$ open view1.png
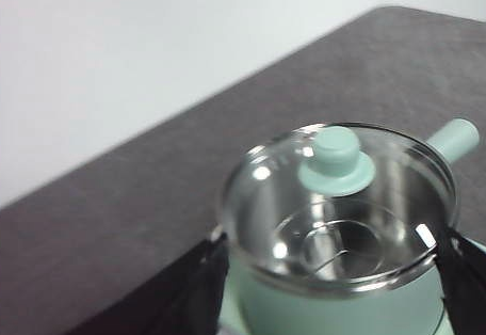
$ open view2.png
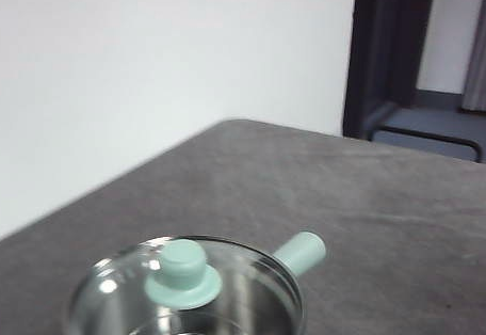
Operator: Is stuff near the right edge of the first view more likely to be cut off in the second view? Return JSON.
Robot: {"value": "no"}
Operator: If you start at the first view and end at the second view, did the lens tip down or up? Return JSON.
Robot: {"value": "up"}
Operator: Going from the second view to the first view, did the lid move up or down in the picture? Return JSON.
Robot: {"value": "up"}
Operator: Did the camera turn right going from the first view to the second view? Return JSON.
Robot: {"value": "yes"}
